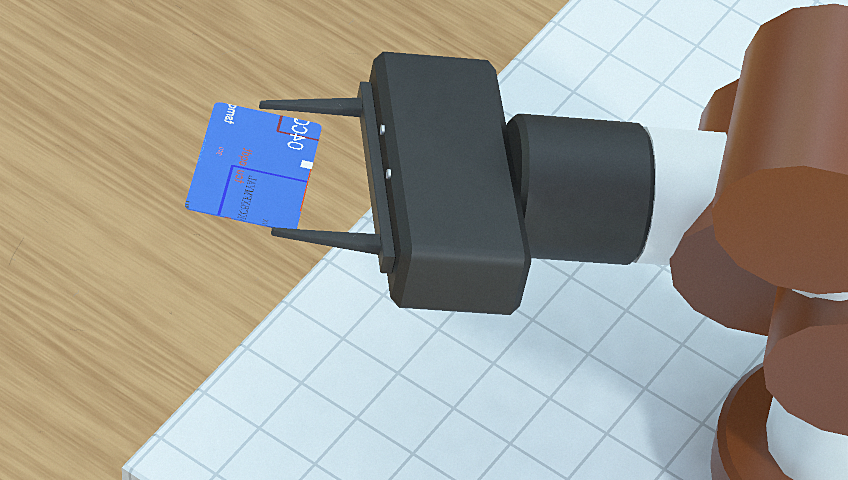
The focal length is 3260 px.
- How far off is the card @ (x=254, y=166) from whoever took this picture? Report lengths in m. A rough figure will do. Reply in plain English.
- It's roughly 1.6 metres from the lens.
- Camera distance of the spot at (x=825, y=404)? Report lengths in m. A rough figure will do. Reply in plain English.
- 1.5 metres or so.
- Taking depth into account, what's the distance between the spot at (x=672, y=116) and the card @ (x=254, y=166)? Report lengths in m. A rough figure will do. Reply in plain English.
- About 0.3 metres, straight-line.
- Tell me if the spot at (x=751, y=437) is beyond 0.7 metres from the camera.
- yes
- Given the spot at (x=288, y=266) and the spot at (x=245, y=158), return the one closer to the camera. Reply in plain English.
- I'd say the spot at (x=245, y=158).
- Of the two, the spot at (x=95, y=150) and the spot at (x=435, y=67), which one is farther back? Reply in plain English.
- It would be the spot at (x=95, y=150).
